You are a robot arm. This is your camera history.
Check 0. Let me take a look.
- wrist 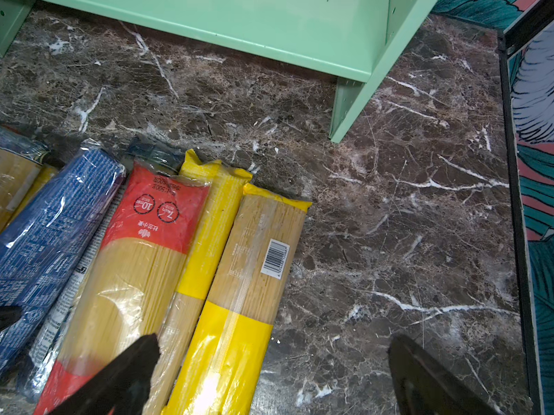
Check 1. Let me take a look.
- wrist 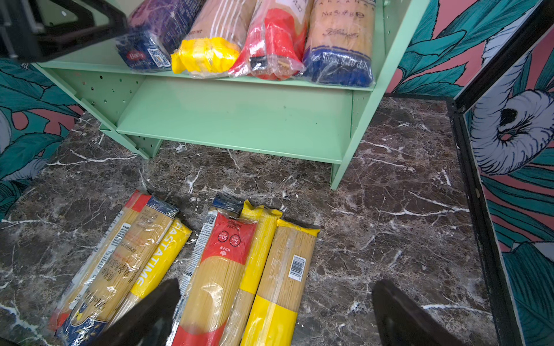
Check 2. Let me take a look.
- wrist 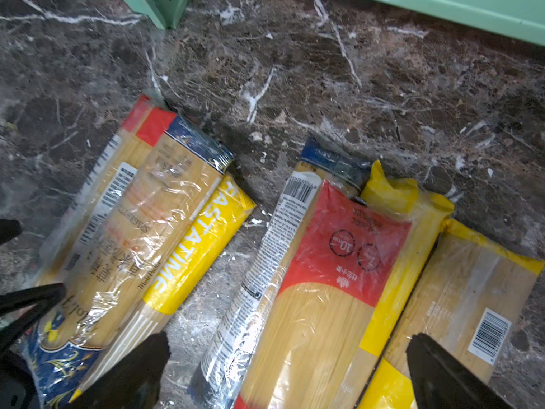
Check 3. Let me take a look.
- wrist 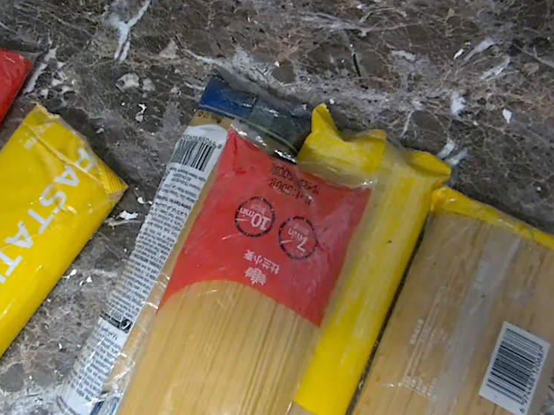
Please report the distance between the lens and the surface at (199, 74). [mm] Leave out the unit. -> 352
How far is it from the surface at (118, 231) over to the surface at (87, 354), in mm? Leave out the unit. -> 78
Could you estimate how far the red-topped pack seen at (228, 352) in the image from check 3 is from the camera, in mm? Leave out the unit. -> 245
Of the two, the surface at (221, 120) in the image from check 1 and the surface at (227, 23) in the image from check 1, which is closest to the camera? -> surface at (227, 23) in the image from check 1
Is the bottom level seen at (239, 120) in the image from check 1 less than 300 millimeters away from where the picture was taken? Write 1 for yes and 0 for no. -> 0
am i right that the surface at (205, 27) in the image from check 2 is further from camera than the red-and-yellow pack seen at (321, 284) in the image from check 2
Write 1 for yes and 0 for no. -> 1
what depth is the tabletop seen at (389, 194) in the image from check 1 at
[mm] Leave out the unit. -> 435
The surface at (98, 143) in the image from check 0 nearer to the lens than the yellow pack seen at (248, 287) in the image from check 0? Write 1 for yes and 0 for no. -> 0
